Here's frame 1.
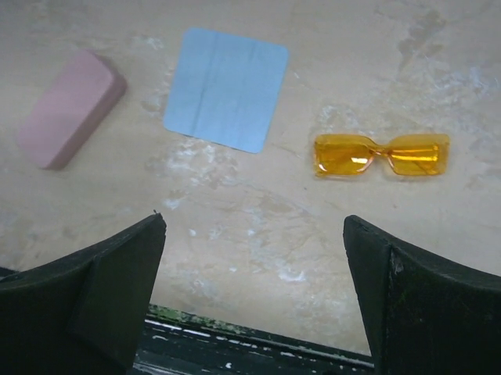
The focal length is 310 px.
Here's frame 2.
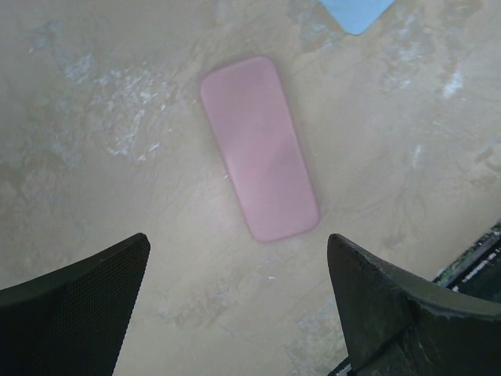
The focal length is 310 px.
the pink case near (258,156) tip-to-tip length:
16 cm.
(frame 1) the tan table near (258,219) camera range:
39 cm.
